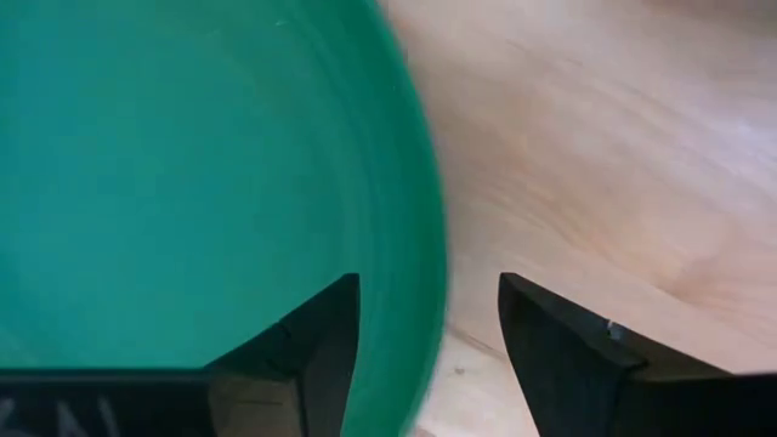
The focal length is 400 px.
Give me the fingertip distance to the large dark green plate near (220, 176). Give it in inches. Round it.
I estimate 3 in.

